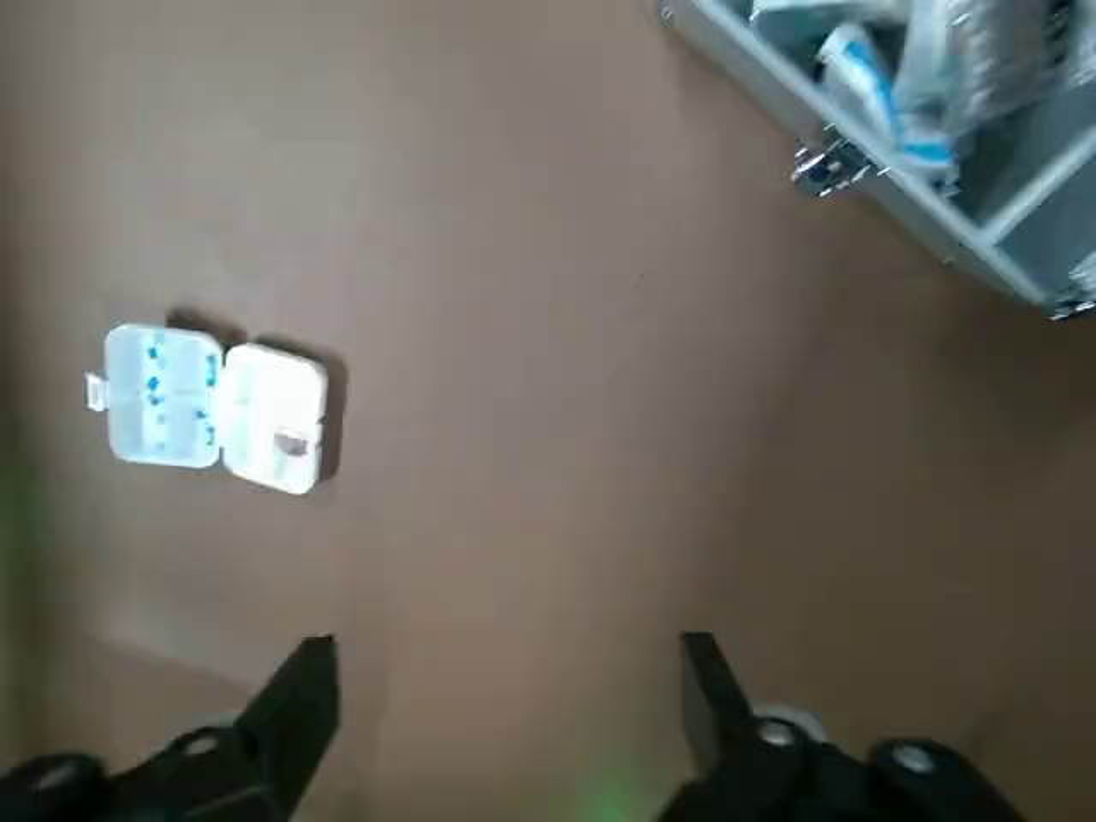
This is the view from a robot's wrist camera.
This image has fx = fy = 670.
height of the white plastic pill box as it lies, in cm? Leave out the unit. 3.5
